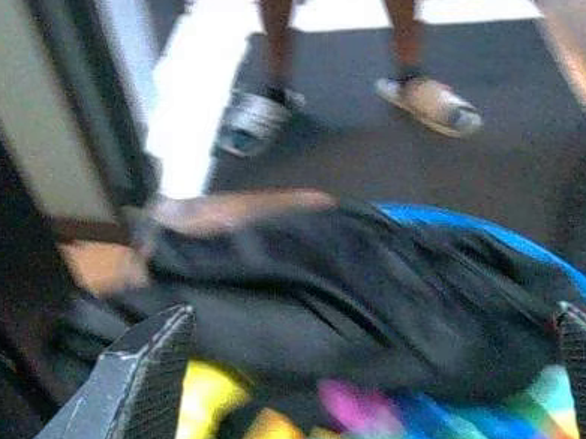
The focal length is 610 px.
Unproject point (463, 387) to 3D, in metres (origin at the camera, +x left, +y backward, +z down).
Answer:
(-0.078, -0.278, 0.077)

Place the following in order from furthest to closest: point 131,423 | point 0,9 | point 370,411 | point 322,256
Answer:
1. point 0,9
2. point 322,256
3. point 370,411
4. point 131,423

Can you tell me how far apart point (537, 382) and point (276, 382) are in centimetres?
12.9

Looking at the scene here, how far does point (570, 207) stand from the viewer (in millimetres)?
470

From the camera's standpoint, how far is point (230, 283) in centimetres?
31.8

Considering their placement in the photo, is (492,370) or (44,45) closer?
(492,370)

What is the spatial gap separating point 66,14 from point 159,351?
1065 millimetres

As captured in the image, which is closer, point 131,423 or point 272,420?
point 131,423

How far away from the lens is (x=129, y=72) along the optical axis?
1.197 m

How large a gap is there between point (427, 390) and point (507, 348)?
0.181ft

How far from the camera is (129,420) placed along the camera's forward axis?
7.8 cm

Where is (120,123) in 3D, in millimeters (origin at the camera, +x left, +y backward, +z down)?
(326, -1177, -178)

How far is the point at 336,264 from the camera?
0.332 metres

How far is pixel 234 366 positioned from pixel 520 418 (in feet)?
0.451

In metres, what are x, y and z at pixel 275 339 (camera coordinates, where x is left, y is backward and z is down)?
(0.008, -0.281, 0.056)

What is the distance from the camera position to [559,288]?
1.211 ft

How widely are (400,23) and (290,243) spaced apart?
113.1 centimetres

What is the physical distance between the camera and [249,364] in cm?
27.8

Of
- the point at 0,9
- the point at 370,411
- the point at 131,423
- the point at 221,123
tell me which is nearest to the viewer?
the point at 131,423

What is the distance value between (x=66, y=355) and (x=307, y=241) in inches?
5.51

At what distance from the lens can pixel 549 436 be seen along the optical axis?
0.909 ft

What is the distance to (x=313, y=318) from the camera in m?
0.296

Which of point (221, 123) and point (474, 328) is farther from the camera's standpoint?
point (221, 123)
